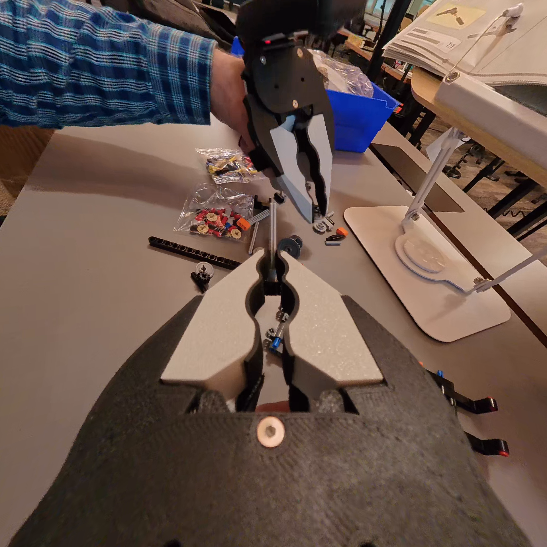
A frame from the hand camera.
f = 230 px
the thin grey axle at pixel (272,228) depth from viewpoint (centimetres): 14.3
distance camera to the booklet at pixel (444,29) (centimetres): 26.1
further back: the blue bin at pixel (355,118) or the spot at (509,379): blue bin at pixel (355,118)
